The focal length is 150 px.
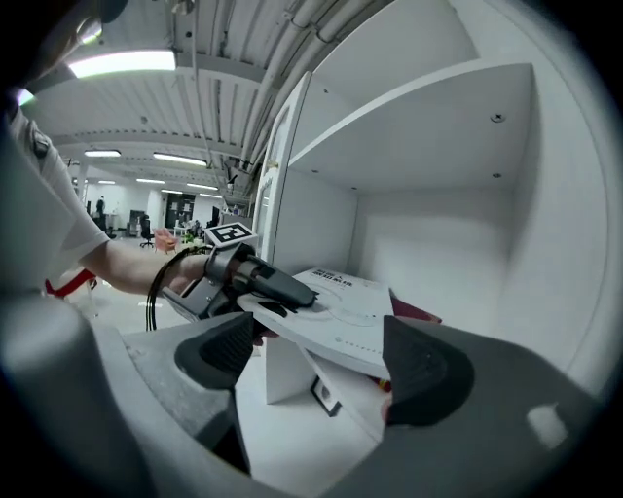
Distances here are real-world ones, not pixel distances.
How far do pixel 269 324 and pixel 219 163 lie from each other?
4.509 metres

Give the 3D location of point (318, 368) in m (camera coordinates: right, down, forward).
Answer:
(0.005, 0.159, 0.159)

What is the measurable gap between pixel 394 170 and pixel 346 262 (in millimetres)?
298

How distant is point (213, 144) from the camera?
7.526ft

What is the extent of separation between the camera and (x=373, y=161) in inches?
8.99

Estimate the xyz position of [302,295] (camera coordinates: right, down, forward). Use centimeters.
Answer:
(-1.6, 6.2, 18.1)

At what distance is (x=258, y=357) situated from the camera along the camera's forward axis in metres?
0.637

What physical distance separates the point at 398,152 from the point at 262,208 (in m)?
0.443

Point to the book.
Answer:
(347, 317)

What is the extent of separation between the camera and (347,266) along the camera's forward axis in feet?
1.528

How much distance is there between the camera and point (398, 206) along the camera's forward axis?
1.086ft

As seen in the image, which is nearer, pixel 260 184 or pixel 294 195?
pixel 294 195

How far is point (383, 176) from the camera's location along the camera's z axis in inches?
10.89

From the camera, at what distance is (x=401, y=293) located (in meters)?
0.310

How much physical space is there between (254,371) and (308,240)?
0.692m

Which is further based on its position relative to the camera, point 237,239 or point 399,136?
point 237,239

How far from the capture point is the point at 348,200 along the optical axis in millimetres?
427

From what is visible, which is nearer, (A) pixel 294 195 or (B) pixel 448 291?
(B) pixel 448 291
